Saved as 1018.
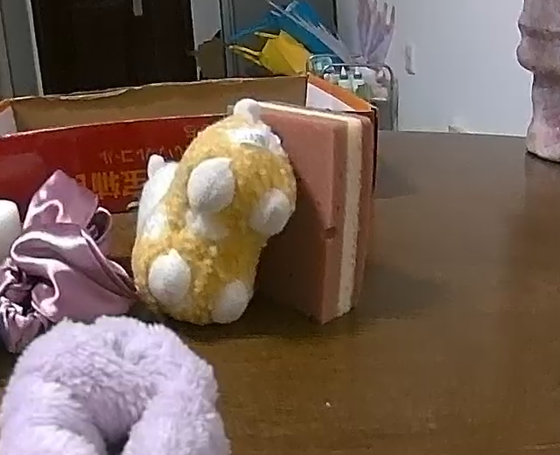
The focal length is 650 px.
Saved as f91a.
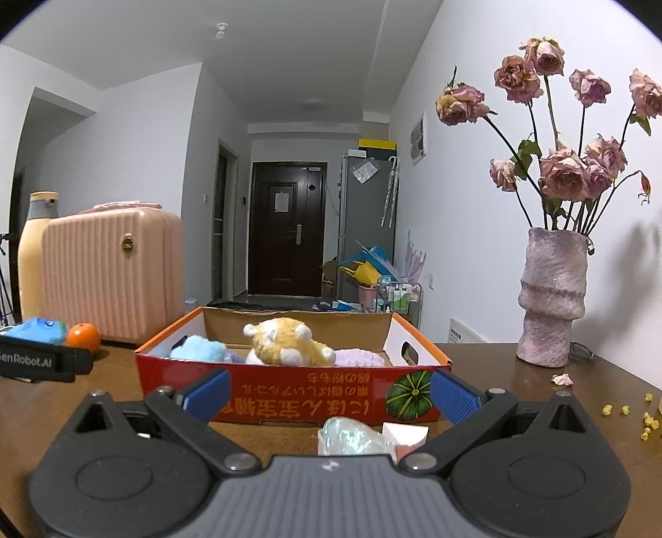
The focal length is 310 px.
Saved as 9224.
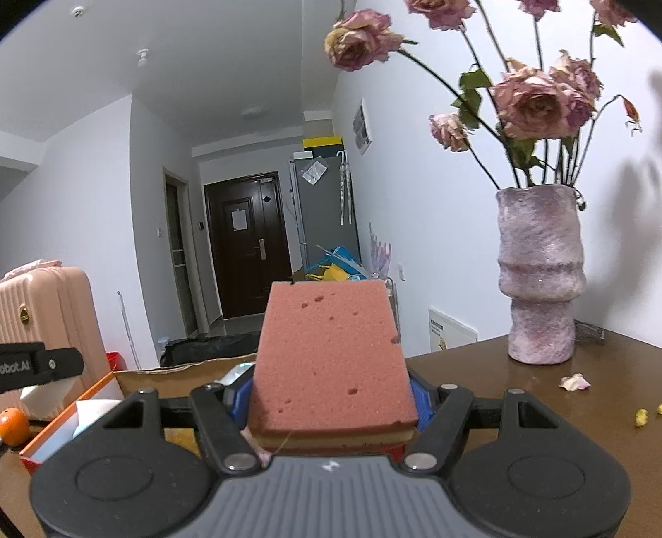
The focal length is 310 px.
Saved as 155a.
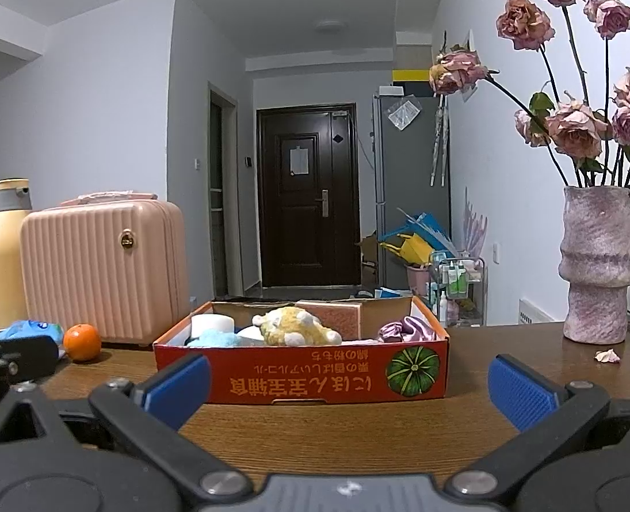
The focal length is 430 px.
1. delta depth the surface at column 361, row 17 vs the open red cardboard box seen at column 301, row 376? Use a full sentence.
The depth offset of the surface at column 361, row 17 relative to the open red cardboard box seen at column 301, row 376 is 314.3 centimetres.
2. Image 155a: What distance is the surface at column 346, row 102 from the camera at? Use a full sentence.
Seen from the camera, the surface at column 346, row 102 lies at a depth of 479.4 centimetres.
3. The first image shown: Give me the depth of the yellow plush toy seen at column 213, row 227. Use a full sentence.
From where the picture was taken, the yellow plush toy seen at column 213, row 227 is about 28.8 centimetres away.
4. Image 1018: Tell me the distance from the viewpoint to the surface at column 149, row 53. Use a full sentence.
The surface at column 149, row 53 is at a depth of 483.3 centimetres.
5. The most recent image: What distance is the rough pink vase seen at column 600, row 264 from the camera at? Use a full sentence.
Along the camera's viewing axis, the rough pink vase seen at column 600, row 264 is 52.0 centimetres out.
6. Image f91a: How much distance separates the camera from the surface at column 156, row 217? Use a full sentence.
The surface at column 156, row 217 lies at roughly 43.5 centimetres from the camera.
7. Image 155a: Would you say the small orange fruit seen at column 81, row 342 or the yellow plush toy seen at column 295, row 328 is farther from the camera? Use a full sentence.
Checking the small orange fruit seen at column 81, row 342 against the yellow plush toy seen at column 295, row 328, the farther from the camera turns out to be the small orange fruit.
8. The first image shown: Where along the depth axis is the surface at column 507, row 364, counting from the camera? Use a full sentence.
Measured from the camera, the surface at column 507, row 364 is 29.3 centimetres away.
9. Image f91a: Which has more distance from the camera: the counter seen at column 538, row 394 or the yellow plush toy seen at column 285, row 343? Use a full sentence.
Between the yellow plush toy seen at column 285, row 343 and the counter seen at column 538, row 394, the more distant from the lens is the counter.
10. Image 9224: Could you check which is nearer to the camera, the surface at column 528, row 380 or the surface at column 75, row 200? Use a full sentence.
Measured from the camera, the closer of the surface at column 528, row 380 and the surface at column 75, row 200 is the surface at column 528, row 380.
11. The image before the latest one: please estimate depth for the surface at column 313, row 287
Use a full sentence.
The camera sees the surface at column 313, row 287 at a depth of 16.8 centimetres.
